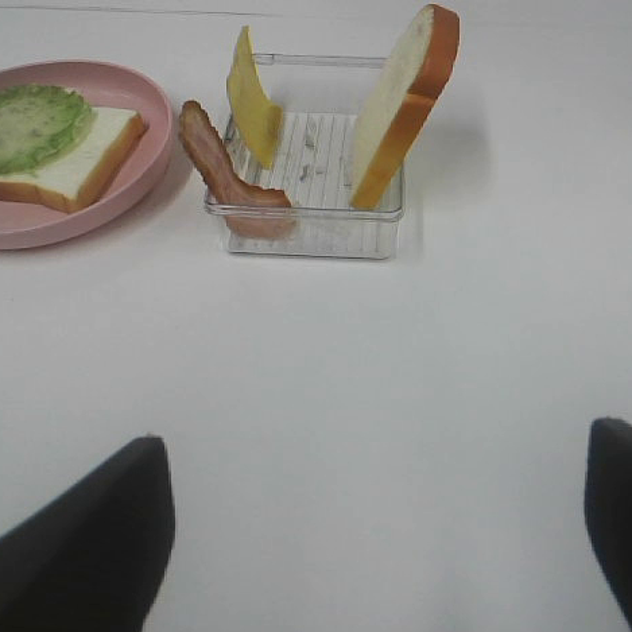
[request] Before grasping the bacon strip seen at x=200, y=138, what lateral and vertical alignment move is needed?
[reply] left: 102 millimeters, then up: 14 millimeters
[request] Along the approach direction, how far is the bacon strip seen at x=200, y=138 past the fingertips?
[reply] 347 millimeters
